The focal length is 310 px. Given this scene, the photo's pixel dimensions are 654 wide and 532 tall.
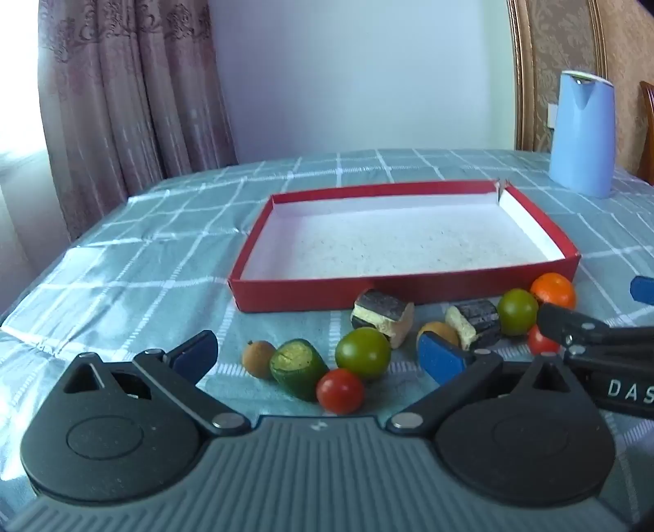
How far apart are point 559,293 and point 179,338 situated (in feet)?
1.011

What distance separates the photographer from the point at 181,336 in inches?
9.14

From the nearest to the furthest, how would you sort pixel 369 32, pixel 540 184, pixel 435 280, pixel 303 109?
pixel 435 280, pixel 540 184, pixel 369 32, pixel 303 109

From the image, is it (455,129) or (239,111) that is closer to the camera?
(455,129)

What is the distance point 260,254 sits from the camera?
1.033 feet

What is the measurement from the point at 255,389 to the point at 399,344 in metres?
0.102

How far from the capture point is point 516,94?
776 mm

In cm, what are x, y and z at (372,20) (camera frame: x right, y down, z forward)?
(20.4, -90.6, 88.2)

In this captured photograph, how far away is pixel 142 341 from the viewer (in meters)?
0.229

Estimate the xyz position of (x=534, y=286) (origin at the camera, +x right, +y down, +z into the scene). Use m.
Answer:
(0.172, 0.022, 0.198)

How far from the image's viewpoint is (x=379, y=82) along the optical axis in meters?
1.020

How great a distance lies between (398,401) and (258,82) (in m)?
1.339

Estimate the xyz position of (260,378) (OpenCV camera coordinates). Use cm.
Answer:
(-3.8, 7.8, 18.7)

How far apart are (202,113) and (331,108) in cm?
56.1

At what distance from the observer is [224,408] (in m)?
0.066

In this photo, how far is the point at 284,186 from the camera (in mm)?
513

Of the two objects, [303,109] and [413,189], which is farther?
[303,109]

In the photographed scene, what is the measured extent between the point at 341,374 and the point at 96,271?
0.374m

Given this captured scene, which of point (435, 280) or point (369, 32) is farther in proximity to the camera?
point (369, 32)

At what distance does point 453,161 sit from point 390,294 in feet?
1.531

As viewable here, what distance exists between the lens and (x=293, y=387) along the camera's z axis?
16.6 cm

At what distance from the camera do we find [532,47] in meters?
0.649

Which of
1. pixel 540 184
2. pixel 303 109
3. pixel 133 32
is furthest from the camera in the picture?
pixel 303 109
